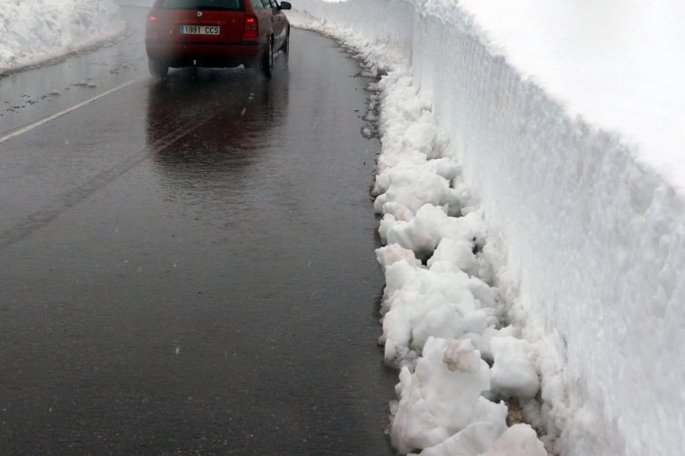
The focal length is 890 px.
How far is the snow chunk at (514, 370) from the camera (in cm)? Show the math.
Endpoints: (511, 335), (511, 397)
Physical size ≈ 24.8 cm
Size in pixels = 397 - 335 = 62 px
Distance from the camera = focal length * physical size / size in pixels = 890 * 24.8 / 62 = 356.0 cm
